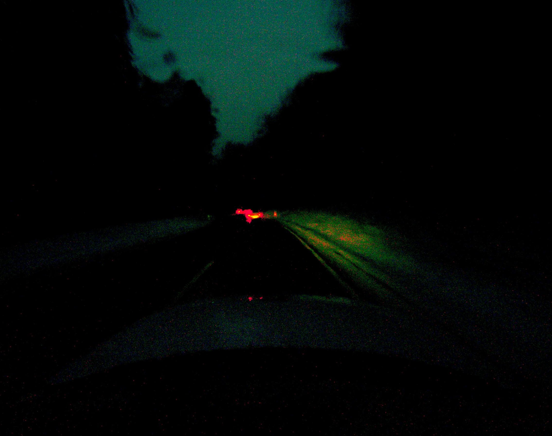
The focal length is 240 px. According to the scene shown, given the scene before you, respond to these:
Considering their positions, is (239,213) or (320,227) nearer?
(320,227)

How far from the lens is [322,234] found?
12.2 meters

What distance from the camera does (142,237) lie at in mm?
10861

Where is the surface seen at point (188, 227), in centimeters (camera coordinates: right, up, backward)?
(-652, -71, -1745)

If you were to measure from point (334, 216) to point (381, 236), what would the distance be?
7.19m

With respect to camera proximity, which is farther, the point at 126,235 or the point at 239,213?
the point at 239,213

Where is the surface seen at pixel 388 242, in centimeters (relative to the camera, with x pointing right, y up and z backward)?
(342, -72, -735)

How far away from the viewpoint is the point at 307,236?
38.6 ft

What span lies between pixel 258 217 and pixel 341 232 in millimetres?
17020

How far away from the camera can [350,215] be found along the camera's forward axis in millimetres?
12885

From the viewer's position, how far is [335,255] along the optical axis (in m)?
7.06

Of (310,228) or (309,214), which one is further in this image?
(309,214)

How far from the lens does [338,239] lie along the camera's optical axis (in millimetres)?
10145

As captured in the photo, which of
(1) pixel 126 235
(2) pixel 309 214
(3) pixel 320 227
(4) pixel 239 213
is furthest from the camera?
(4) pixel 239 213

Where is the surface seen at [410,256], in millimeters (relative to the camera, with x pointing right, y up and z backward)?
(3282, -913, -5926)

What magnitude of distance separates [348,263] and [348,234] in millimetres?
4482

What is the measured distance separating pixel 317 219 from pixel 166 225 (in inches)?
435

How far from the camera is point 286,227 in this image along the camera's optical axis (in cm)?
1654

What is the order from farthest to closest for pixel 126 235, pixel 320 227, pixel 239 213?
pixel 239 213 → pixel 320 227 → pixel 126 235

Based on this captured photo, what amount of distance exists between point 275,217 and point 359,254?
2428 cm

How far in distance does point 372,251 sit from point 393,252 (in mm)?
806

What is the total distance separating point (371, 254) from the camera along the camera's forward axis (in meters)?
7.00

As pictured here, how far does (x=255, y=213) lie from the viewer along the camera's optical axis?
27.4 meters
